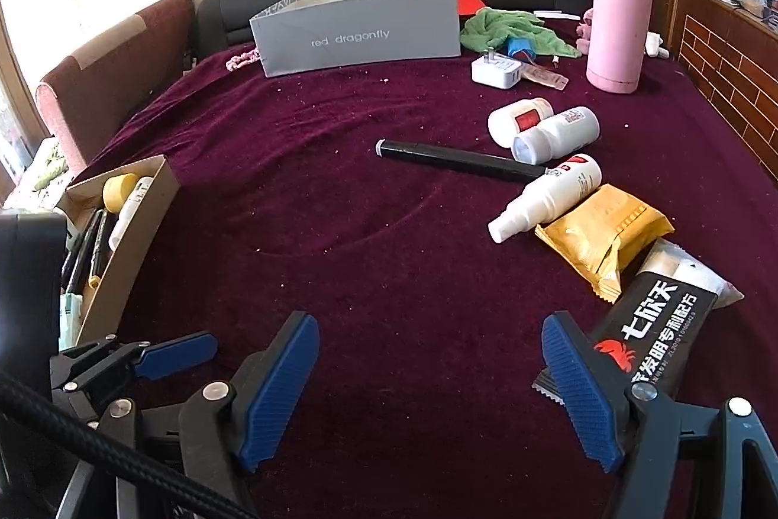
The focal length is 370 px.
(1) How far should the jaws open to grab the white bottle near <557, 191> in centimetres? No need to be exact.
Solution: It's about 3 centimeters across.
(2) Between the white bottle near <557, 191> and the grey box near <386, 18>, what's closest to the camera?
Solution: the white bottle
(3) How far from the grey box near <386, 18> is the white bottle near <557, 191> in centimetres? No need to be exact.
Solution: Approximately 32 centimeters.
